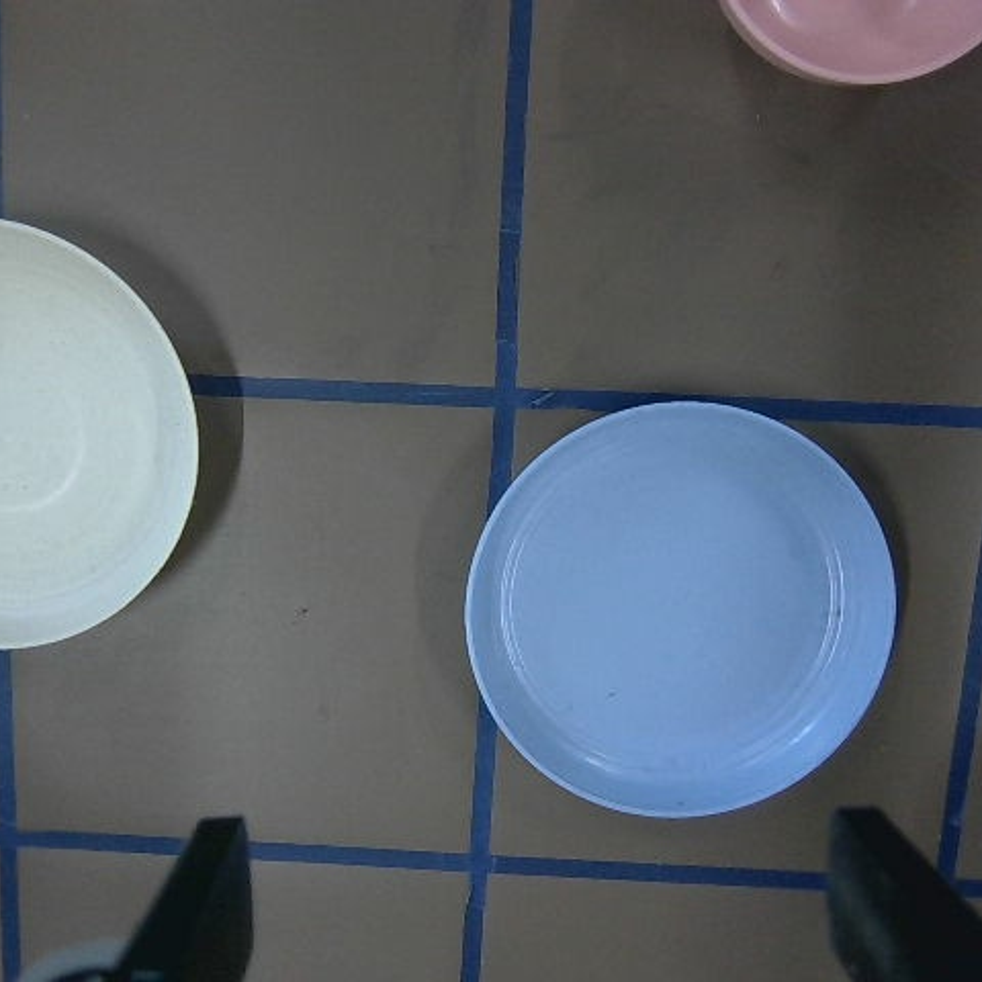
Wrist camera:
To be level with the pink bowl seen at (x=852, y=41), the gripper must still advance 28 cm.
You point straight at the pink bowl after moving 16 cm to the right and 23 cm up.
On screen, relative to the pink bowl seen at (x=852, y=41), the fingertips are lower.
